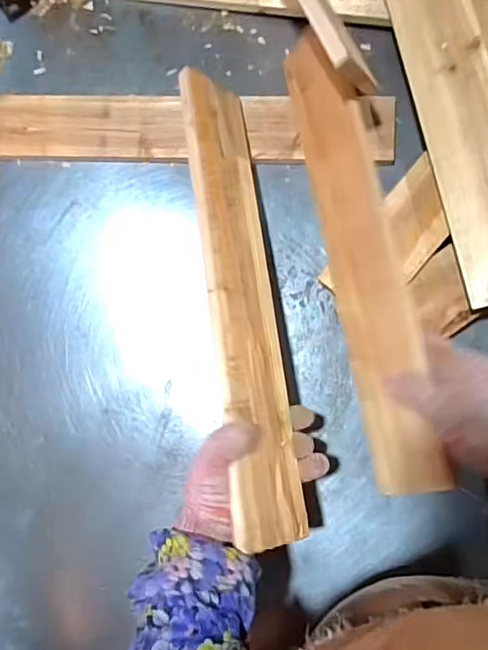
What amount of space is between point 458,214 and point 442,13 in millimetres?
221

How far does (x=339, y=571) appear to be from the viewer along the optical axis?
1.801 feet

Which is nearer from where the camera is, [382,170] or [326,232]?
[326,232]

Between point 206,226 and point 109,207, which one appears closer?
point 206,226

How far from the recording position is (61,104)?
60.5 cm

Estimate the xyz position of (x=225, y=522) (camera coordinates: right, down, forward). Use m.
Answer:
(-0.015, 0.165, 0.419)

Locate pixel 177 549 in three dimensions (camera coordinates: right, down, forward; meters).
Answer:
(-0.054, 0.182, 0.405)

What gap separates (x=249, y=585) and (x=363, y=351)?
23.0 cm

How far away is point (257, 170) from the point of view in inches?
23.50

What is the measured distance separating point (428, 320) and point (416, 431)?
15.2cm

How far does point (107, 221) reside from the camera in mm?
611

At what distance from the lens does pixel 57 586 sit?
57.0 cm

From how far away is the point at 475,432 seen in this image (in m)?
0.396

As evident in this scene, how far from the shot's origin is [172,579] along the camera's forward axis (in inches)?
15.26

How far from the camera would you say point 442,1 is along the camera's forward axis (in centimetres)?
53.7

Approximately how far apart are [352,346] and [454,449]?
137 mm

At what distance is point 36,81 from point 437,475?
0.637m

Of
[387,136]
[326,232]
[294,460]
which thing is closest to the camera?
[294,460]

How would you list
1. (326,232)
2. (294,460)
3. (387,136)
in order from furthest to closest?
(387,136)
(326,232)
(294,460)

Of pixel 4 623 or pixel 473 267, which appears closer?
pixel 473 267

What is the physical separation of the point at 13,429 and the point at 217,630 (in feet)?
1.119

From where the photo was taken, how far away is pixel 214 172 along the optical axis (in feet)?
1.670

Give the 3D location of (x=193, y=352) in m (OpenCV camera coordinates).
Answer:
(-0.060, 0.032, 0.598)
